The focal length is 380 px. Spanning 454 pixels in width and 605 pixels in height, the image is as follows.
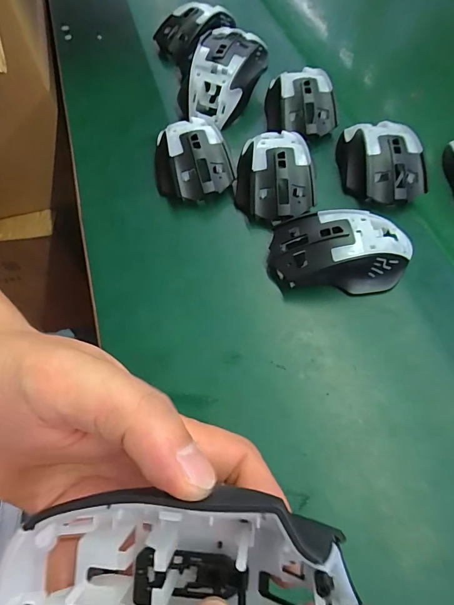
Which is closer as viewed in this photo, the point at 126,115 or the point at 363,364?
the point at 363,364

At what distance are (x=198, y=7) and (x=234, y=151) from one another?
0.737 ft

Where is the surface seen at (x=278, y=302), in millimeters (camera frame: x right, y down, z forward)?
(43, 0, 317)

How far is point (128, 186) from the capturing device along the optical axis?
392 mm

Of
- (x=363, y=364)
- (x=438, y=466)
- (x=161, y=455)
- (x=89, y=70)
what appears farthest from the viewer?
(x=89, y=70)

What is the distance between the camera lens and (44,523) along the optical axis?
129mm

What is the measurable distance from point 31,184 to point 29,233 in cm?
7.8

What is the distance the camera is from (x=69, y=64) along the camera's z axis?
1.600ft

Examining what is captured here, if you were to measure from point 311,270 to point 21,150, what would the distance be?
478mm

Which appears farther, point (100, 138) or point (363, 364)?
point (100, 138)

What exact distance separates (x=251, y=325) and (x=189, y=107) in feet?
0.864

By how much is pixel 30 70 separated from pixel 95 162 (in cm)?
15.6

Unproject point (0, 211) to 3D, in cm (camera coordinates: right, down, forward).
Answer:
(-35.9, -14.5, 60.8)

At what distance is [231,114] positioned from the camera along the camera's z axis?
40.8 centimetres

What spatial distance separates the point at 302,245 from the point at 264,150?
0.105 m

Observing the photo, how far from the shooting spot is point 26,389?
12.9 centimetres

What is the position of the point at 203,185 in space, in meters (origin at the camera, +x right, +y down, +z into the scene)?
(-0.022, -0.107, 0.352)

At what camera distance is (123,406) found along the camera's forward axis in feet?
0.418

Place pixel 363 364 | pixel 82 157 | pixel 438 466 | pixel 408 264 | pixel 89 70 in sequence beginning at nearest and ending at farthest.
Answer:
1. pixel 438 466
2. pixel 363 364
3. pixel 408 264
4. pixel 82 157
5. pixel 89 70

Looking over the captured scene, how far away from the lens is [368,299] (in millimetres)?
308

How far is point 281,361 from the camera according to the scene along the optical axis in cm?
28.7

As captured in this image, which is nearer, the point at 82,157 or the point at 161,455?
the point at 161,455

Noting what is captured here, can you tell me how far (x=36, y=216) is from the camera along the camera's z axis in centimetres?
62.7
